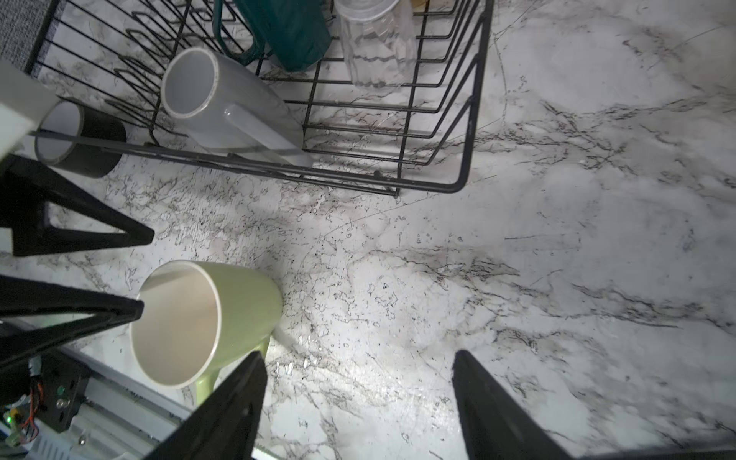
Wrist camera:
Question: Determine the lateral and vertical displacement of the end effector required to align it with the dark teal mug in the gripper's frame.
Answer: Left by 2.6 in, then up by 5.3 in.

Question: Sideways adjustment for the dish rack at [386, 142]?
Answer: Right by 1.1 in.

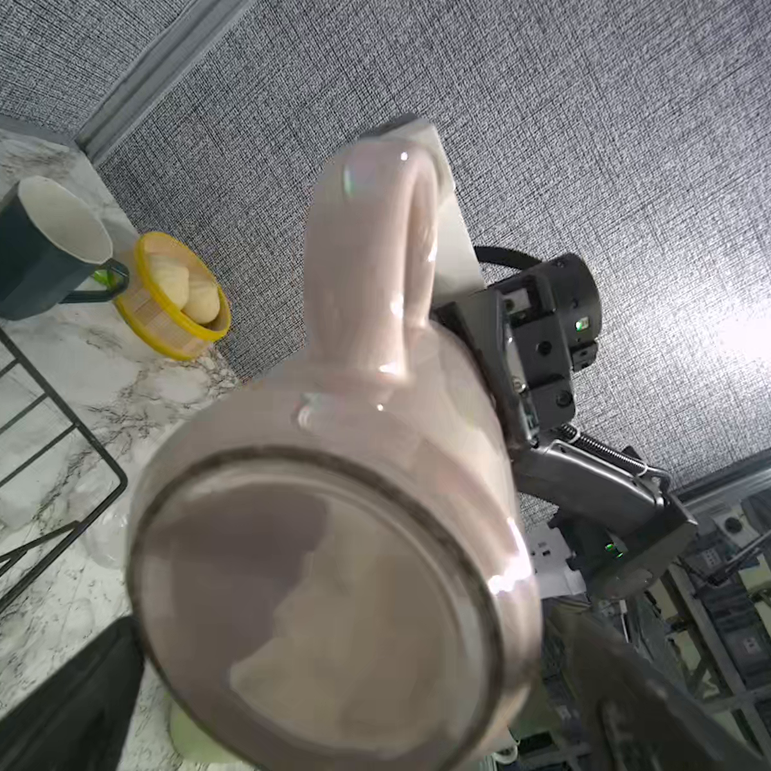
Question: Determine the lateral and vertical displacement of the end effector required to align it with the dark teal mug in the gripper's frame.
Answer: Left by 9.8 in, then up by 1.2 in.

